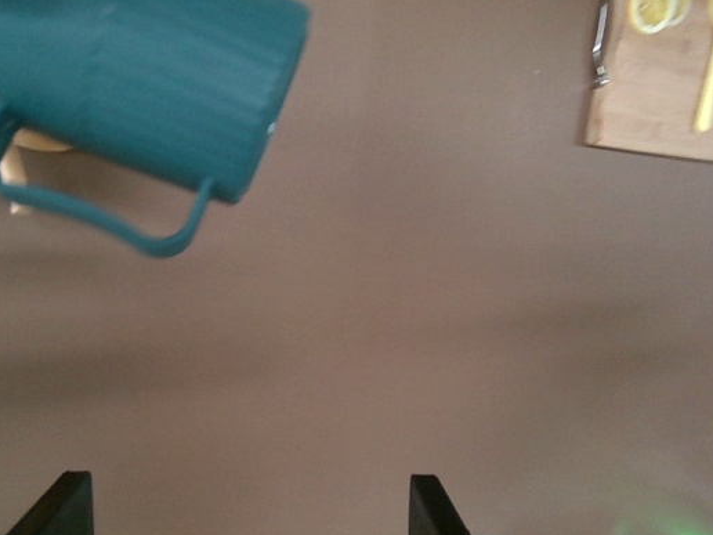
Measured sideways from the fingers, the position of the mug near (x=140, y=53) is 3.4 centimeters left.
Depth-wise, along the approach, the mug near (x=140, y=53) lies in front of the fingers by 0.7 centimeters.
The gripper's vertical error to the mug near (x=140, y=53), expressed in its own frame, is 13.0 centimeters up.
